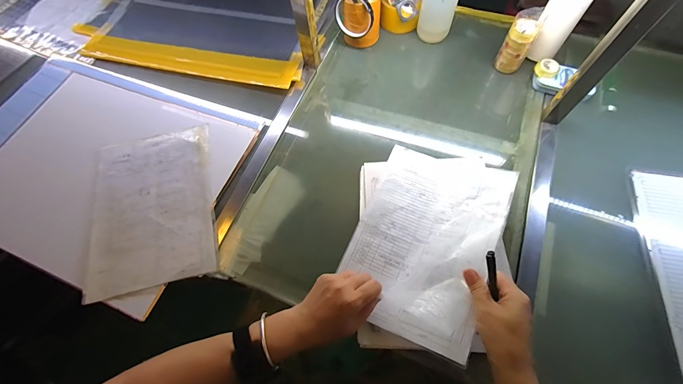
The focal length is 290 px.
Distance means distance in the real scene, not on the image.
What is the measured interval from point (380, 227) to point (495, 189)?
0.632ft

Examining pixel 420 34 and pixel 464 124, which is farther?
pixel 420 34

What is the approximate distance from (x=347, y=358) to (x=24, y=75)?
2.960 ft

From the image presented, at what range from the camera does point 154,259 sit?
1.599 feet

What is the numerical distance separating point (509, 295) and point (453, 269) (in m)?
0.08

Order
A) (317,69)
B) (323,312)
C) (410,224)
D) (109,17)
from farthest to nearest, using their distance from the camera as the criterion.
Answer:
1. (109,17)
2. (317,69)
3. (410,224)
4. (323,312)

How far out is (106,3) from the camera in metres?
0.74

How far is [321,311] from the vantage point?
372 mm

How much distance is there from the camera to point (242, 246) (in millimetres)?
502

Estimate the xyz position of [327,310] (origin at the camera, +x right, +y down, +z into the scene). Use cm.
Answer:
(-1.8, 14.9, 37.0)

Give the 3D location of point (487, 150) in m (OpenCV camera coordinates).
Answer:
(0.275, -0.079, 0.555)

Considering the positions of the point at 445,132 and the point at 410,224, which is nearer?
the point at 410,224

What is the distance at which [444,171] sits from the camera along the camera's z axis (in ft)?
1.72

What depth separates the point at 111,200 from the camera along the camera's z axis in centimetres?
52.8

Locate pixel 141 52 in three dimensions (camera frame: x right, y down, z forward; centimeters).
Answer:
(-44.7, -31.1, 65.8)

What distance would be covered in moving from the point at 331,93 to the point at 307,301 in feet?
1.41

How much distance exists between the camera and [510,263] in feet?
1.55

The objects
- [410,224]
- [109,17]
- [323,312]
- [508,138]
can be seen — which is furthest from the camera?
[109,17]

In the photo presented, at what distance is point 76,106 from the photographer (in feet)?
2.11

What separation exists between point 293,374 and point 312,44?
0.66m

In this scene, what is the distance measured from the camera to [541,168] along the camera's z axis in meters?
0.54

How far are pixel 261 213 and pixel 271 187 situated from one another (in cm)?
5.3

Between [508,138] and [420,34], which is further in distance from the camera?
[420,34]
